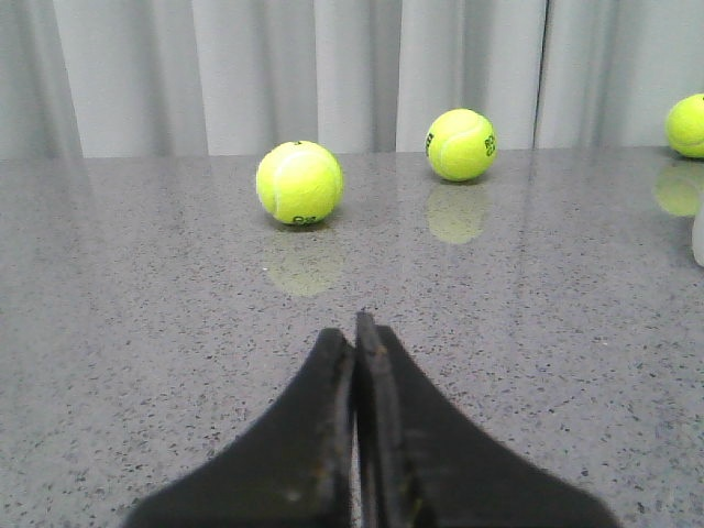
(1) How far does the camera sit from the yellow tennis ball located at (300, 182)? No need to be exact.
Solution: 41 centimeters.
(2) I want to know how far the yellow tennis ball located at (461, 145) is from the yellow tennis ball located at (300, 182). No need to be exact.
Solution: 17 centimeters.
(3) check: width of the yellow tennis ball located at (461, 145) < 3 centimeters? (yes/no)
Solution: No.
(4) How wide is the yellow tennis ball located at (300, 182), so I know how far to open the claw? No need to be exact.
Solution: 7 centimeters.
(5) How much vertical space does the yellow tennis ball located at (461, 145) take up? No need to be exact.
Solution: 6 centimeters.
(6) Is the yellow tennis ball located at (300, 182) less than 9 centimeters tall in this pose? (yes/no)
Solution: Yes.
